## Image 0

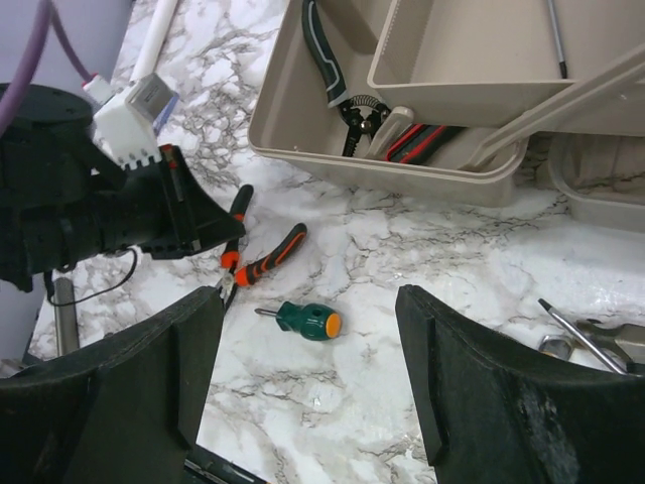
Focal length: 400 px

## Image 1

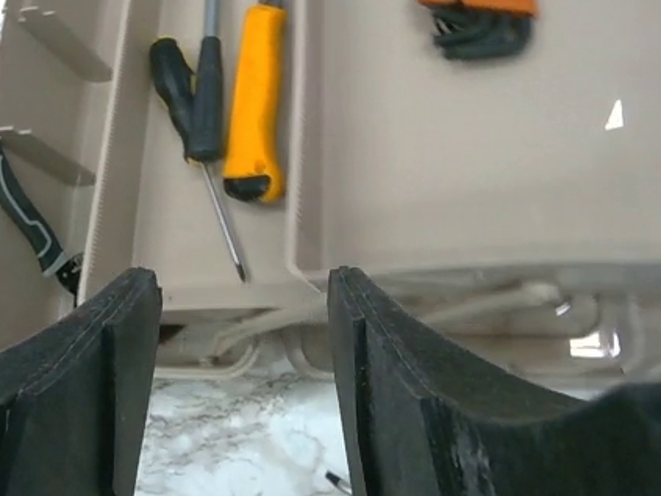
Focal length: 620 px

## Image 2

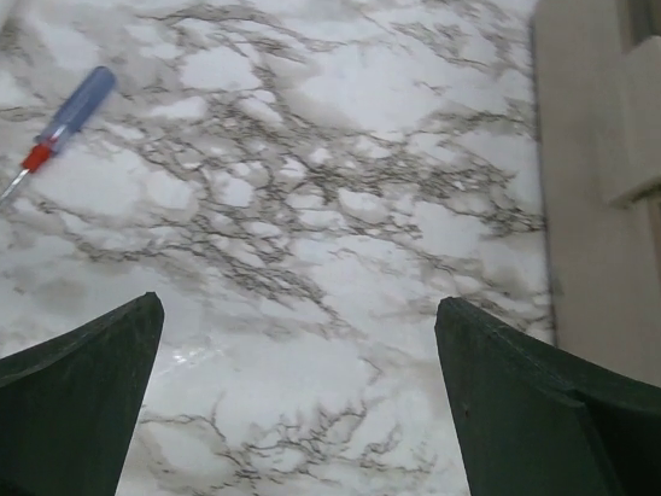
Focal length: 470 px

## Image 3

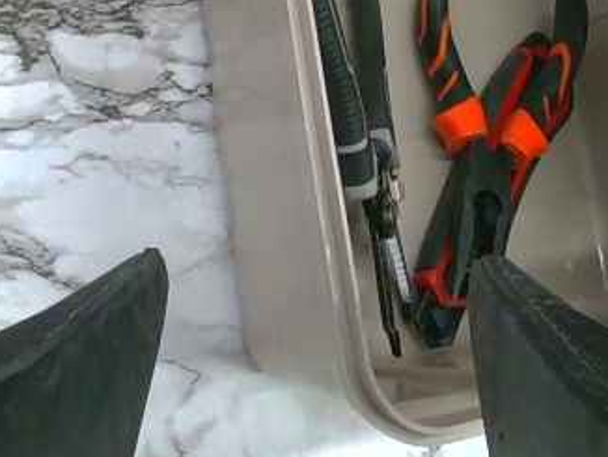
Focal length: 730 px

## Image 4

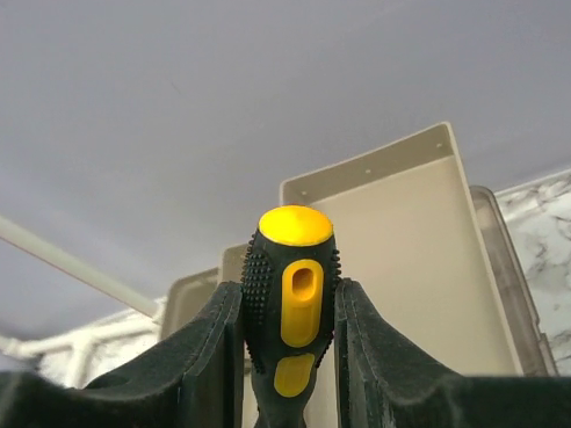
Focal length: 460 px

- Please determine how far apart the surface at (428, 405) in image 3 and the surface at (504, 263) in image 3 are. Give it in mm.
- 63 millimeters
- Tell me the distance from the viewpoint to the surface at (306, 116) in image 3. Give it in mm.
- 173 millimeters
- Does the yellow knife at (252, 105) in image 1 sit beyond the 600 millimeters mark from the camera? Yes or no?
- no
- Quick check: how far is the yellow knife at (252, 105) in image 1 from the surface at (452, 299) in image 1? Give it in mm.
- 155 millimeters
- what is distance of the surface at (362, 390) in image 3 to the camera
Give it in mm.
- 165 millimeters
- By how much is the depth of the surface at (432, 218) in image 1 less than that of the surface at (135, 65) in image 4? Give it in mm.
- 209 millimeters
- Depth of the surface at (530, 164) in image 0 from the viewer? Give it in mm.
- 322 millimeters
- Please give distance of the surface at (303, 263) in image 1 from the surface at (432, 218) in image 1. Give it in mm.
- 60 millimeters
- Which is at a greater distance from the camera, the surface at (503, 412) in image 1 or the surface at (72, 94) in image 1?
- the surface at (72, 94) in image 1
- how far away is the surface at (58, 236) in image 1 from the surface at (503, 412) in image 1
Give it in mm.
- 467 millimeters
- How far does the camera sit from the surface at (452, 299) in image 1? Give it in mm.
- 250 millimeters
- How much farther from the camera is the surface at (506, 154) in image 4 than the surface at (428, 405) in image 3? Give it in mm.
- 368 millimeters
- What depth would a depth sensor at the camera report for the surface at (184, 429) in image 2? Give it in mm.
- 272 millimeters
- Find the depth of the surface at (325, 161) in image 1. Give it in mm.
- 259 millimeters
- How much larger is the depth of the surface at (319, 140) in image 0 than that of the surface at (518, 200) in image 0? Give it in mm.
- 70 millimeters
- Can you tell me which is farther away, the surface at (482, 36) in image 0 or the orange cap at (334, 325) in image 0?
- the orange cap at (334, 325) in image 0
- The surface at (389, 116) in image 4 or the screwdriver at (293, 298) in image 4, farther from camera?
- the surface at (389, 116) in image 4
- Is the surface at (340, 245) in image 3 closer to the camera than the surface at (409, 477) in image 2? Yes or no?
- yes
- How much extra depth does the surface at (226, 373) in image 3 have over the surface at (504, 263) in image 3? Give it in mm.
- 128 millimeters
